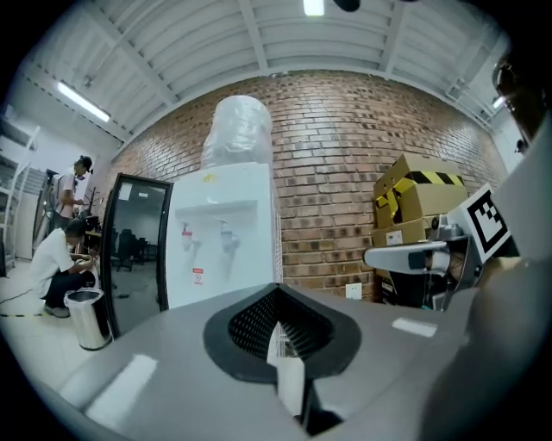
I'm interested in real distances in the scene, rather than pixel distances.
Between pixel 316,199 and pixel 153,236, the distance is 95.2 cm.
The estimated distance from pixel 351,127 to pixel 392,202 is 64.9 cm.
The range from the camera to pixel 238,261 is 28.9 cm.
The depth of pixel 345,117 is 73.6 cm.
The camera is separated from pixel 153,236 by 59.4 cm.
